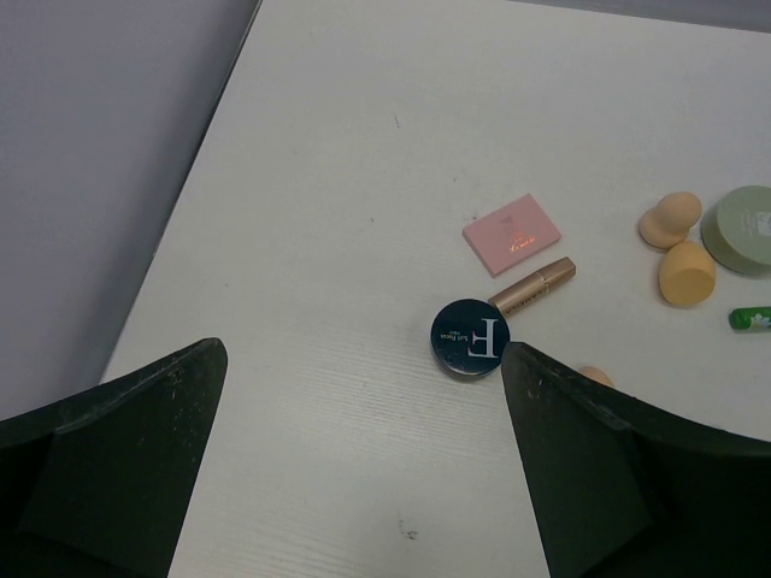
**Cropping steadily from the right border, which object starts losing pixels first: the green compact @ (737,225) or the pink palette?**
The green compact

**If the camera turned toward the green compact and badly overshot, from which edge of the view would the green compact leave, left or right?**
Left

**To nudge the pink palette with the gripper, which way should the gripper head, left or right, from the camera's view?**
Right

